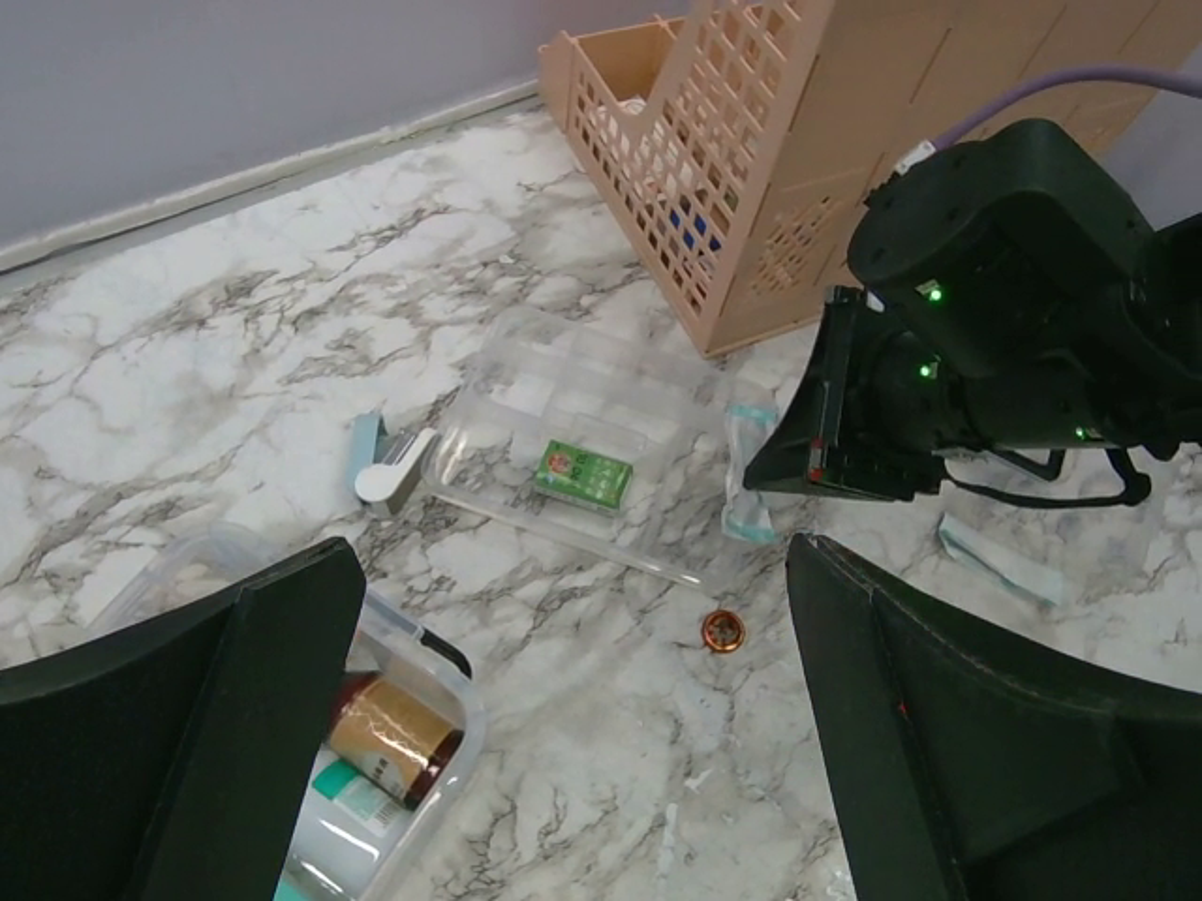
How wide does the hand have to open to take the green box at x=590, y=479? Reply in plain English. To fit around the green box at x=590, y=479, the fingers should spread 0.033 m.
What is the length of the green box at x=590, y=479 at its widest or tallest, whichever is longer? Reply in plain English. Based on the photo, the length of the green box at x=590, y=479 is estimated at 0.056 m.
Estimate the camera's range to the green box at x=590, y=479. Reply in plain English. The green box at x=590, y=479 sits 0.466 m from the camera.
